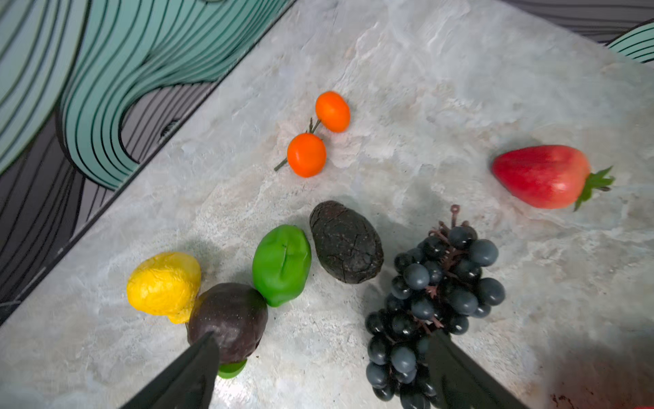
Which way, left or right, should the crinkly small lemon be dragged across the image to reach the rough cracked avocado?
right
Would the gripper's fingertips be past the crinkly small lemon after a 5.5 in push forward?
Yes
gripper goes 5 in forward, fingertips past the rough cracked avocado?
Yes
